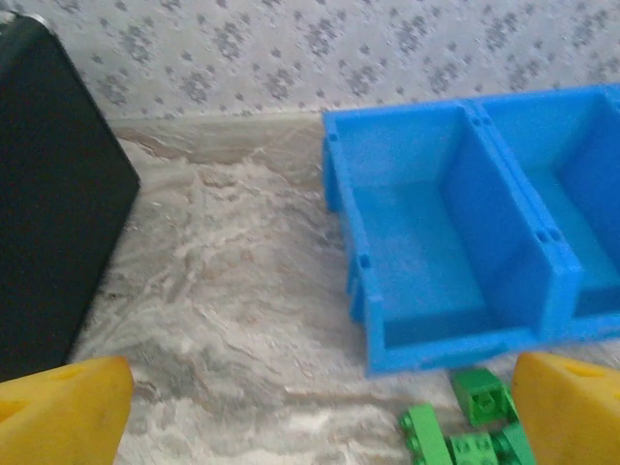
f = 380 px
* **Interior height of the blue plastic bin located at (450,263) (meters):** 0.110 m
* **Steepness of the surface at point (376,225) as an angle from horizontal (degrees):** 0°
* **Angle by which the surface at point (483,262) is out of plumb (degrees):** 0°
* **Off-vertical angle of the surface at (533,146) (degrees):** 5°
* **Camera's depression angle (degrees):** 56°
